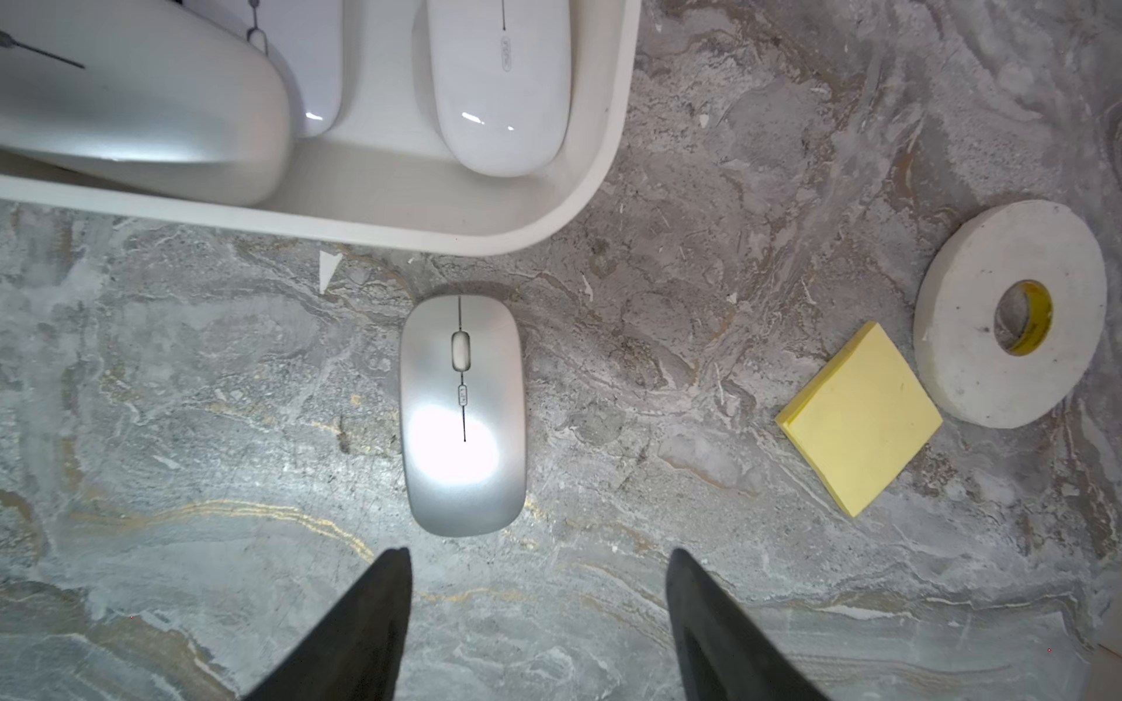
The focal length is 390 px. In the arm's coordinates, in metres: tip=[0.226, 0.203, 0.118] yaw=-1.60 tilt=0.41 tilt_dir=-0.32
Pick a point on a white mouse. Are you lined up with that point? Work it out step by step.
White mouse: pixel (500, 45)
Where the gripper would land: (518, 448)
Gap right in the picture ≈ -0.009 m
Gap up in the picture ≈ 0.154 m
Picture right, in the arm's axes = (cos(yaw), sin(yaw)) = (cos(-1.60), sin(-1.60)) = (-0.029, -1.000)
Picture up, in the arm's axes = (-sin(yaw), cos(yaw)) = (1.000, -0.029)
Move = gap right × picture right + gap up × picture up = -0.009 × (-0.029, -1.000) + 0.154 × (1.000, -0.029) = (0.154, 0.005) m
Goal = tip + move = (0.226, 0.203) + (0.154, 0.005) = (0.380, 0.208) m
Distance to move = √(0.154² + 0.005²) = 0.154 m
Lined up (within 0.02 m)? 0.154 ≥ 0.02, so no
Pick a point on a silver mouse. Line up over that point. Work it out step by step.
Silver mouse: pixel (461, 349)
Where the gripper would land: (518, 448)
Gap right in the picture ≈ -0.025 m
Gap up in the picture ≈ 0.042 m
Picture right, in the arm's axes = (cos(yaw), sin(yaw)) = (cos(-1.60), sin(-1.60)) = (-0.029, -1.000)
Picture up, in the arm's axes = (-sin(yaw), cos(yaw)) = (1.000, -0.029)
Move = gap right × picture right + gap up × picture up = -0.025 × (-0.029, -1.000) + 0.042 × (1.000, -0.029) = (0.043, 0.024) m
Goal = tip + move = (0.226, 0.203) + (0.043, 0.024) = (0.269, 0.227) m
Distance to move = √(0.043² + 0.024²) = 0.049 m
Already lined up (within 0.02 m)? 0.049 ≥ 0.02, so no
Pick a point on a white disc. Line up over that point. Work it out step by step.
White disc: pixel (991, 395)
Where the gripper would land: (518, 448)
Gap right in the picture ≈ 0.282 m
Gap up in the picture ≈ 0.016 m
Picture right, in the arm's axes = (cos(yaw), sin(yaw)) = (cos(-1.60), sin(-1.60)) = (-0.029, -1.000)
Picture up, in the arm's axes = (-sin(yaw), cos(yaw)) = (1.000, -0.029)
Move = gap right × picture right + gap up × picture up = 0.282 × (-0.029, -1.000) + 0.016 × (1.000, -0.029) = (0.008, -0.282) m
Goal = tip + move = (0.226, 0.203) + (0.008, -0.282) = (0.234, -0.079) m
Distance to move = √(0.008² + (-0.282)²) = 0.282 m
Already lined up (within 0.02 m)? 0.282 ≥ 0.02, so no
